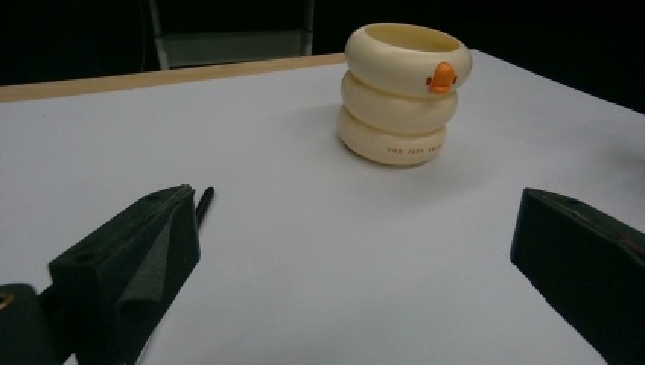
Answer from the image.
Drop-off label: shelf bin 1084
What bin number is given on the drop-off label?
Bin 1084.
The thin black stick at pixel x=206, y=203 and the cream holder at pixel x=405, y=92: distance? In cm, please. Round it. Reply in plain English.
Looks like 17 cm.
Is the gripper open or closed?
The gripper is open, with a wide gap between its two jaws.
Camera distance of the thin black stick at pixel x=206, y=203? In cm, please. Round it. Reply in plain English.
It's about 23 cm away.
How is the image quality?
Slightly soft and grainy, with a dark background.
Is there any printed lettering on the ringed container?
Yes, there is small lettering near its base.
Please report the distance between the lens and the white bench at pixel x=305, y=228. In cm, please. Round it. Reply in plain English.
The depth is 23 cm.
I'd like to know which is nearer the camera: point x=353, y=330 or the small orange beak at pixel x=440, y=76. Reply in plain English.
It's point x=353, y=330.
